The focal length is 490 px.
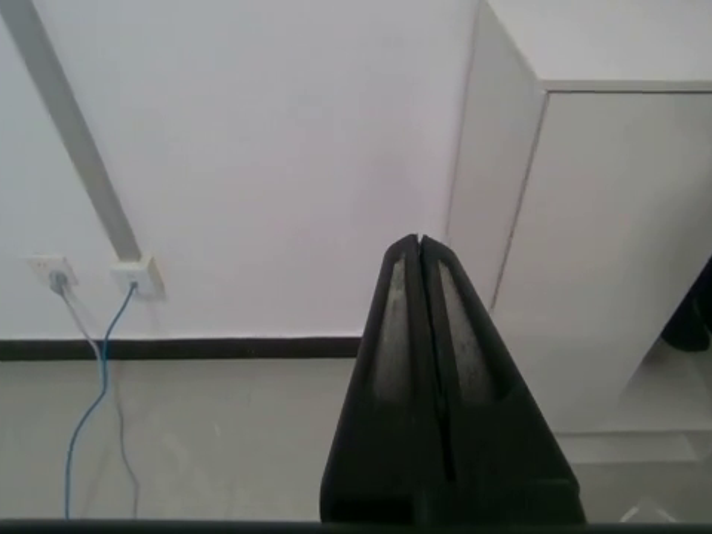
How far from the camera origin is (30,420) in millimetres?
1152

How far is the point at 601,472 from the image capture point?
1.04 meters

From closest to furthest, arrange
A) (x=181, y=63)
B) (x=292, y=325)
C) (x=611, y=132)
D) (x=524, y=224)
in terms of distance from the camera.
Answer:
(x=611, y=132)
(x=524, y=224)
(x=181, y=63)
(x=292, y=325)

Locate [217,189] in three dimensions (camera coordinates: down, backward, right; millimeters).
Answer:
(-142, -904, -252)

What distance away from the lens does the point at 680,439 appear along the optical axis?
41.00 inches

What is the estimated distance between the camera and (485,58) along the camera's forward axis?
0.63m

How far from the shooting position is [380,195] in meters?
0.91

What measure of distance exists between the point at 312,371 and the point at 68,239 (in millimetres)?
601

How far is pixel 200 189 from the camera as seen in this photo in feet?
2.97

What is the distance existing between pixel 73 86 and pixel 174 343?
63.3 cm

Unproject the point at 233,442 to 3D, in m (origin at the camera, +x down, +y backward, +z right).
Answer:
(0.396, -1.104, -0.275)

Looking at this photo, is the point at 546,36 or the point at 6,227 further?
the point at 6,227

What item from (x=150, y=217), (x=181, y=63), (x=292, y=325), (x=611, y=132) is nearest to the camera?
(x=611, y=132)

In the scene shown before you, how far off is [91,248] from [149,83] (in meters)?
0.40

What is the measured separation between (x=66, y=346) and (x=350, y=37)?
3.320 feet

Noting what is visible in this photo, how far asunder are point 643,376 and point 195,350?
103.6cm

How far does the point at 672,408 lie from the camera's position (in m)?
0.97

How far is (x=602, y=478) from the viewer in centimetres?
103.2

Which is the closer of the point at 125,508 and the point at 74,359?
the point at 125,508

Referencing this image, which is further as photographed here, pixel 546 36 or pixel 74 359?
pixel 74 359

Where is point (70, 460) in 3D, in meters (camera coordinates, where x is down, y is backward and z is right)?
(0.426, -1.090, -0.627)

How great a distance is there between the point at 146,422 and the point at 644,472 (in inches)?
44.58

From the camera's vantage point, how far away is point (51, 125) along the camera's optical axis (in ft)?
2.70
